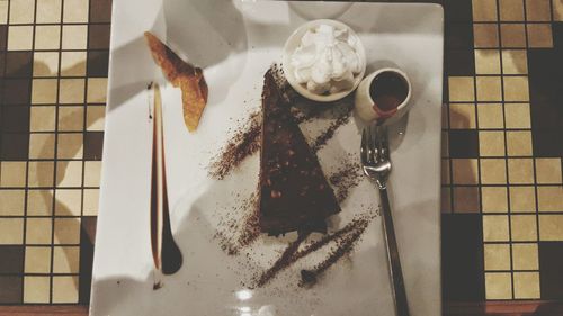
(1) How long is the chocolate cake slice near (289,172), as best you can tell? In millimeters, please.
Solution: approximately 130 millimeters
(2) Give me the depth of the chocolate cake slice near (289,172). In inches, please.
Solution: approximately 23.6 inches
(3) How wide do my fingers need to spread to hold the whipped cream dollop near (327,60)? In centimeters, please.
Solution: approximately 5.3 centimeters
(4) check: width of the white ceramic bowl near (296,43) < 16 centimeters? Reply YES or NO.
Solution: YES
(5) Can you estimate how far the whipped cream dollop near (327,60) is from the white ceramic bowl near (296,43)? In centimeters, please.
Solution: approximately 4.0 centimeters
